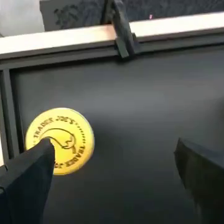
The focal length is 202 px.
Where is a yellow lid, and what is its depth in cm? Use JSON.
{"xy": [60, 142], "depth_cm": 14.2}
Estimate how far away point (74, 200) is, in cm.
24.9
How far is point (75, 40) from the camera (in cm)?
24.9
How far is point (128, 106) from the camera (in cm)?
25.7
